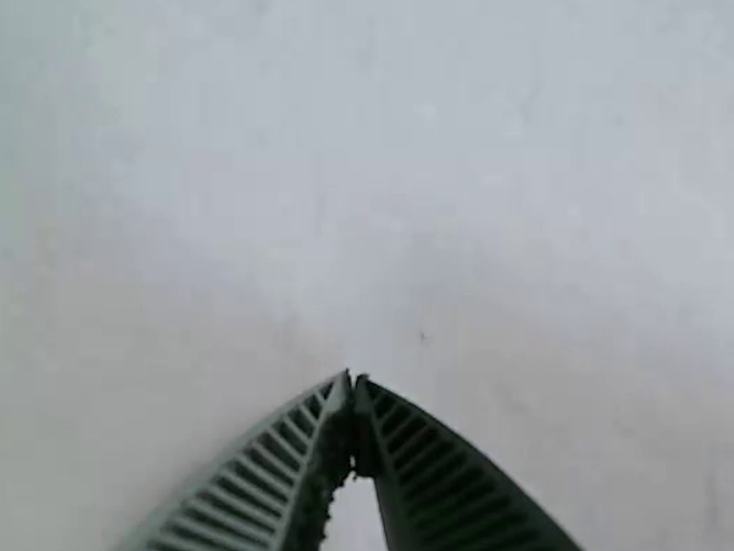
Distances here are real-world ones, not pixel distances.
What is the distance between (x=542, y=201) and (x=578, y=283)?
2.2 cm

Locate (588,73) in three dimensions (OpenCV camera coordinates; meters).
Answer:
(0.055, -0.050, 0.154)

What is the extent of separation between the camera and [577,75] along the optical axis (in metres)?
0.15

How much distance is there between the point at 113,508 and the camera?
148 mm

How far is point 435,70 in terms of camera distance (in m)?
0.16

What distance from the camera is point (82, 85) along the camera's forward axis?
0.16 meters

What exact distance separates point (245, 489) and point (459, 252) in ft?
0.26

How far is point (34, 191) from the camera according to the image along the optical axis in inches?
6.33

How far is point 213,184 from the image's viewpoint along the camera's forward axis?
0.16 meters

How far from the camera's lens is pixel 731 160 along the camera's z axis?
0.15 metres

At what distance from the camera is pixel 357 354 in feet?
0.49

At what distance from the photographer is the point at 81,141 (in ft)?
0.53

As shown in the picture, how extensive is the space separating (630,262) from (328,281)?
7.2 cm

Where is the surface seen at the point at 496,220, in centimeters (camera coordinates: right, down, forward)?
(3.1, -1.3, 15.1)

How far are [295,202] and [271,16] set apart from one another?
49mm

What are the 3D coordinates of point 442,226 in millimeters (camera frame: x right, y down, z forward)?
(18, -12, 152)

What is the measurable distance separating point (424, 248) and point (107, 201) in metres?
0.08

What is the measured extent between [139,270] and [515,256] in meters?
0.09
